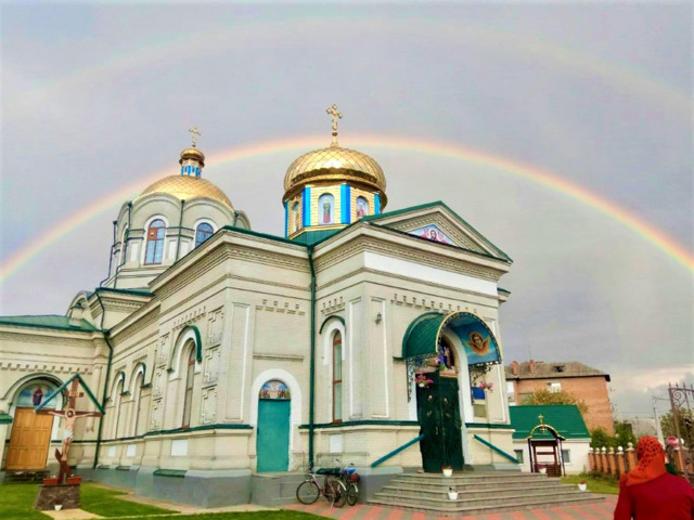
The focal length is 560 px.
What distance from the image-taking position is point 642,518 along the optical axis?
381 centimetres

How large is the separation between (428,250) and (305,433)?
570 cm

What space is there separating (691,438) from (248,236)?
48.6 feet

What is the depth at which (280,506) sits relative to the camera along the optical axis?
39.1 ft

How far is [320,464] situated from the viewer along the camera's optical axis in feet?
43.5

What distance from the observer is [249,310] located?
13.8 m

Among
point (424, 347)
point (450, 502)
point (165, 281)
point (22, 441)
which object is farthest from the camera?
point (22, 441)

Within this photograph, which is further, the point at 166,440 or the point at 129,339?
the point at 129,339

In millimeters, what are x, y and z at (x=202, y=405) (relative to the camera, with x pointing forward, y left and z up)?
(13547, 3529, -3556)

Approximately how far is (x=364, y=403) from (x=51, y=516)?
672 centimetres

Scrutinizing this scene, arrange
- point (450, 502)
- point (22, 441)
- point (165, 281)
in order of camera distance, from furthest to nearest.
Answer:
point (22, 441) → point (165, 281) → point (450, 502)

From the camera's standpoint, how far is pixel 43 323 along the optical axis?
24.3 meters

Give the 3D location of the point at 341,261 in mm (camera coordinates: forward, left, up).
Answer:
(14414, 155, -42)

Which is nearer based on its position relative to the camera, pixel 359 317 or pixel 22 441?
pixel 359 317

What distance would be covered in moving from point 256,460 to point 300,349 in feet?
9.70

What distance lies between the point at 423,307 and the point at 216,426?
232 inches

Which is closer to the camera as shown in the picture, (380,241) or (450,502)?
(450,502)

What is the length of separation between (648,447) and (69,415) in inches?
523

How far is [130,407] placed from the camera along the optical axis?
813 inches

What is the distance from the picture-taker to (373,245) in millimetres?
13914

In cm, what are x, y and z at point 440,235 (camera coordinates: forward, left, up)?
(1588, -268, 70)

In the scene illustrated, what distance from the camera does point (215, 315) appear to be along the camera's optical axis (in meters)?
14.1

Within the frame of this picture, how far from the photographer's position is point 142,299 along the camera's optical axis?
83.0 ft
